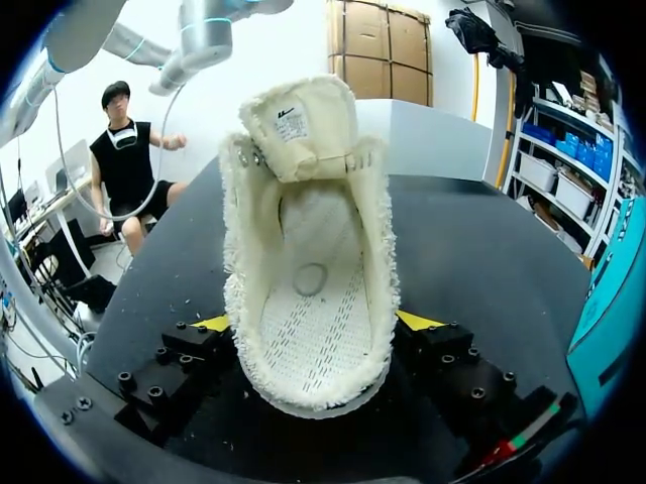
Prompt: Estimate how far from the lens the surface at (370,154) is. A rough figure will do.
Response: It's 11 centimetres away.

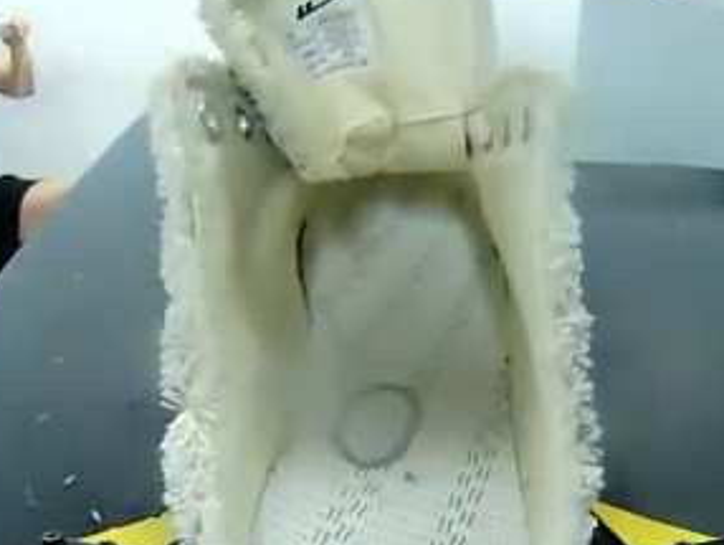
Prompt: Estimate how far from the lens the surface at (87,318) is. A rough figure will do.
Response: It's 21 centimetres away.

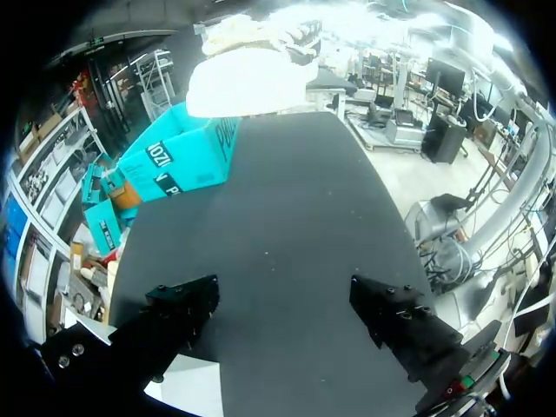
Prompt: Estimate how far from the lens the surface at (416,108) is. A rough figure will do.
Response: It's 240 centimetres away.

